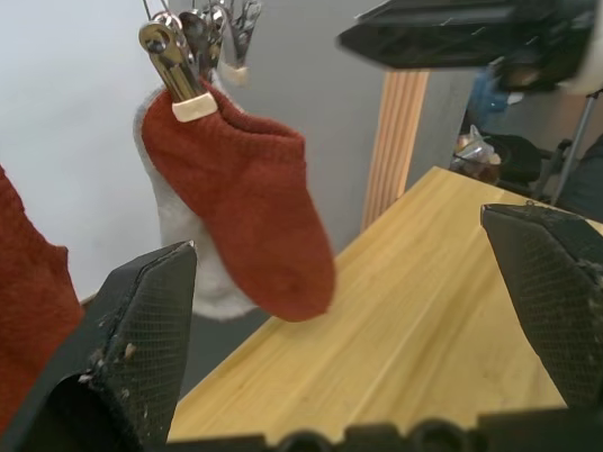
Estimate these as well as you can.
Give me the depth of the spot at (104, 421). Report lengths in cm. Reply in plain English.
The spot at (104, 421) is at a depth of 6.6 cm.
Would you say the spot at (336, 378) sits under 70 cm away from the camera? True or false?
true
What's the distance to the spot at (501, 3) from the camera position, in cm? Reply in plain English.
From the lens, the spot at (501, 3) is about 17.5 cm away.
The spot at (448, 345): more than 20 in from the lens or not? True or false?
false
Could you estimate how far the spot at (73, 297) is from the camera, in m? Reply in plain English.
The range from the camera to the spot at (73, 297) is 0.196 m.
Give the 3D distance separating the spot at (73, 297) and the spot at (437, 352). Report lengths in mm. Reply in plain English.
The distance from the spot at (73, 297) to the spot at (437, 352) is 259 mm.
